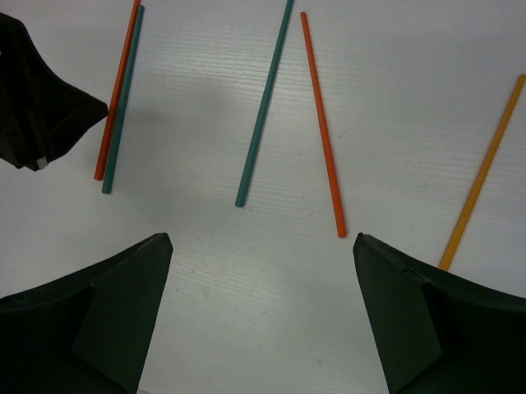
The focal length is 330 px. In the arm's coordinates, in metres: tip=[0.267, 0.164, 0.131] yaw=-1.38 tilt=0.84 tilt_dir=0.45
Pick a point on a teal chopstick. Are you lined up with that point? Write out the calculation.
Teal chopstick: at (267, 94)
Going straight down, the gripper lands at: (307, 212)
Gap right in the picture ≈ -0.033 m
Gap up in the picture ≈ 0.100 m
Picture right, in the arm's axes = (cos(yaw), sin(yaw)) = (cos(-1.38), sin(-1.38)) = (0.190, -0.982)
Picture up, in the arm's axes = (-sin(yaw), cos(yaw)) = (0.982, 0.190)
Move = gap right * picture right + gap up * picture up = -0.033 * (0.190, -0.982) + 0.100 * (0.982, 0.190) = (0.092, 0.051) m
New position = tip + move = (0.267, 0.164) + (0.092, 0.051) = (0.359, 0.215) m
Length of the move = sqrt(0.092^2 + 0.051^2) = 0.105 m
Lined up (within 0.02 m)? 0.105 >= 0.02, so no
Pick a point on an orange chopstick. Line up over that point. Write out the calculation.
Orange chopstick: at (325, 139)
Going straight down, the gripper lands at: (307, 212)
Gap right in the picture ≈ 0.016 m
Gap up in the picture ≈ 0.060 m
Picture right, in the arm's axes = (cos(yaw), sin(yaw)) = (cos(-1.38), sin(-1.38)) = (0.190, -0.982)
Picture up, in the arm's axes = (-sin(yaw), cos(yaw)) = (0.982, 0.190)
Move = gap right * picture right + gap up * picture up = 0.016 * (0.190, -0.982) + 0.060 * (0.982, 0.190) = (0.062, -0.004) m
New position = tip + move = (0.267, 0.164) + (0.062, -0.004) = (0.329, 0.160) m
Length of the move = sqrt(0.062^2 + (-0.004)^2) = 0.062 m
Lined up before moving (within 0.02 m)? 0.062 >= 0.02, so no
